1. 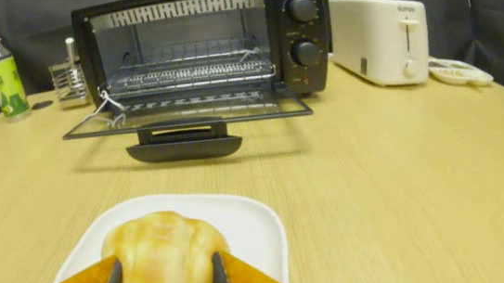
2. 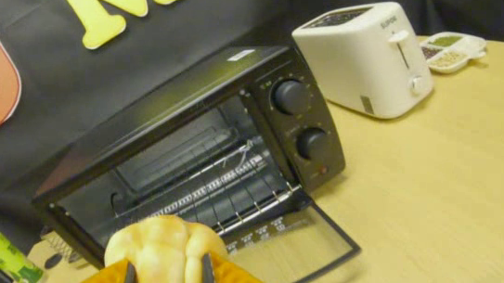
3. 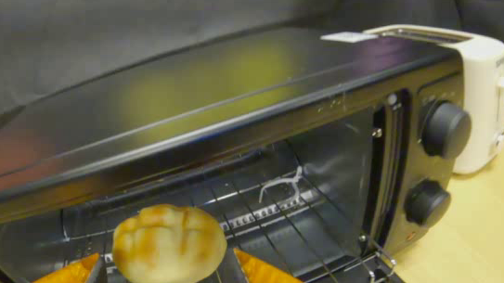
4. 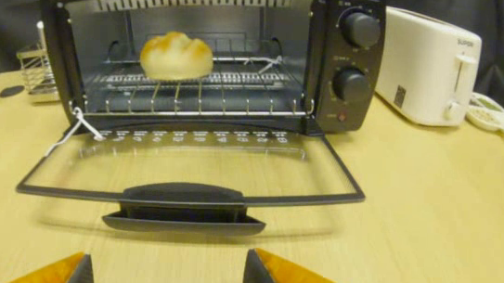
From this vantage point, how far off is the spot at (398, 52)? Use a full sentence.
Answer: The camera is separated from the spot at (398, 52) by 15.0 inches.
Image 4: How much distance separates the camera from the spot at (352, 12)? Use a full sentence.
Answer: The distance between the lens and the spot at (352, 12) is 9.7 inches.
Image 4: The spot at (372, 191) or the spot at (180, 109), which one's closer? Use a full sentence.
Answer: In the depth comparison of the spot at (180, 109) and the spot at (372, 191), the closer one is the spot at (372, 191).
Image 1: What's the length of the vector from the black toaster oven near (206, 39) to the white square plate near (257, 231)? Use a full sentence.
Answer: The estimated distance from the white square plate near (257, 231) to the black toaster oven near (206, 39) is 18.9 inches.
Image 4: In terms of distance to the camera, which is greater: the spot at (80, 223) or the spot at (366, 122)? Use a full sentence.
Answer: Depth comparison of the spot at (80, 223) and the spot at (366, 122): the farther is the spot at (366, 122).
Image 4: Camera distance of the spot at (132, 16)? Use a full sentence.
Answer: The range from the camera to the spot at (132, 16) is 16.3 inches.
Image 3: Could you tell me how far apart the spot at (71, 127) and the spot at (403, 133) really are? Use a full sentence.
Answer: A string stretched from the spot at (71, 127) to the spot at (403, 133) would measure 6.9 inches.
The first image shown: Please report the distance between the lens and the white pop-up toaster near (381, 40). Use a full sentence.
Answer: The white pop-up toaster near (381, 40) lies at roughly 16.8 inches from the camera.
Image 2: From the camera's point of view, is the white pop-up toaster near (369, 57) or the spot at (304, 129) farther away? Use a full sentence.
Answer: Given the spot at (304, 129) and the white pop-up toaster near (369, 57), the farther one from the lens is the white pop-up toaster near (369, 57).
